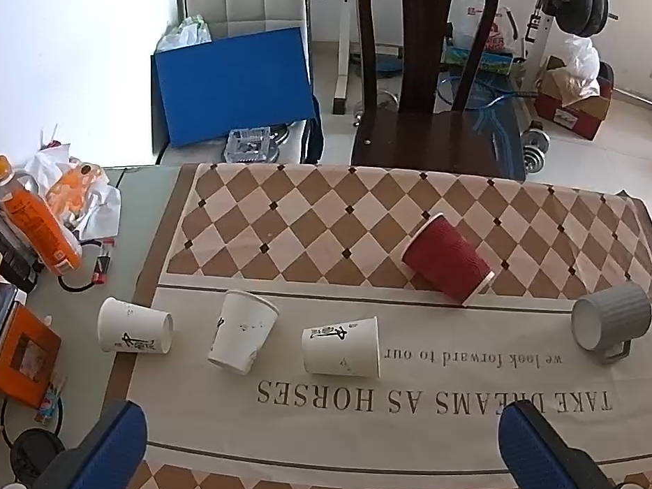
Side to side, the width of the red ribbed paper cup is about 74mm.
In the real world, the longest dimension of the red ribbed paper cup is about 112mm.
A straight line from the red ribbed paper cup at (439,253) to the orange bottle at (16,195) would be 577mm long.
